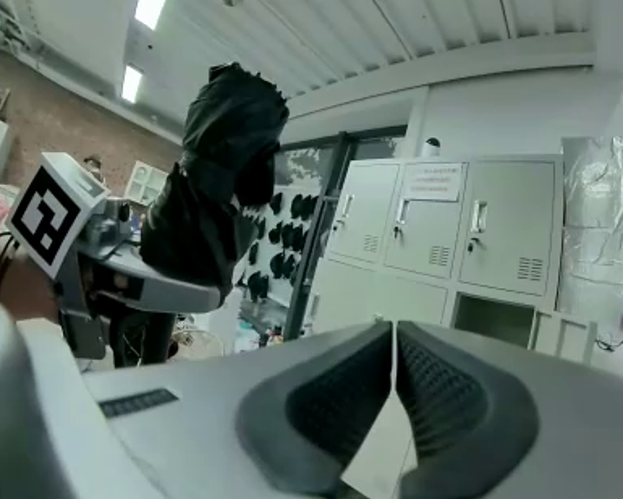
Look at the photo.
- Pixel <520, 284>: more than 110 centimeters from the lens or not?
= no
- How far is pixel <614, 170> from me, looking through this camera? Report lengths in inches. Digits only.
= 13.8
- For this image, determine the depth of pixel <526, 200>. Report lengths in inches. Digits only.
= 20.8
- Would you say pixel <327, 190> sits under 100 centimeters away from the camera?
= no
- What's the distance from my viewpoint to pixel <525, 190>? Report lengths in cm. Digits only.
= 53.3
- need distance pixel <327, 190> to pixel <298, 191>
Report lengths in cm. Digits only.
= 54.4
